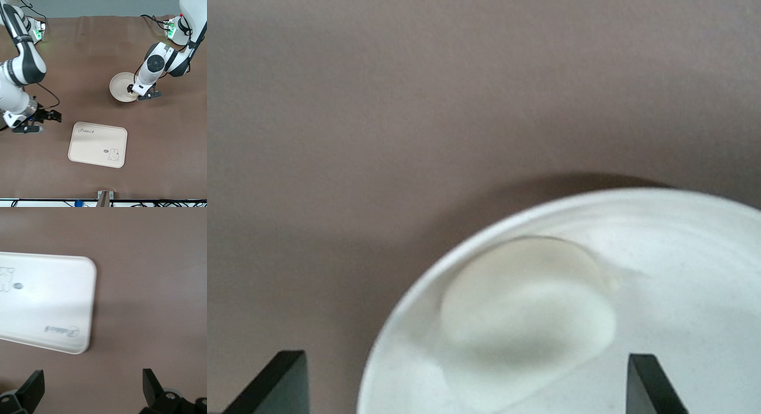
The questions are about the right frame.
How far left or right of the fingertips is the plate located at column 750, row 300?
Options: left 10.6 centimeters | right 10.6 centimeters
right 10.6 centimeters

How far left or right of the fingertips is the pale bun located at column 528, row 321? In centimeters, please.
Right 2.0 centimeters.

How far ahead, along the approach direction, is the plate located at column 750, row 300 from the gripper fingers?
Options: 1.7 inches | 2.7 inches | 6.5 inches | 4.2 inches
1.7 inches

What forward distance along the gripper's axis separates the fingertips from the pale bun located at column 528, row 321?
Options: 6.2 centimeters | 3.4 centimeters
3.4 centimeters

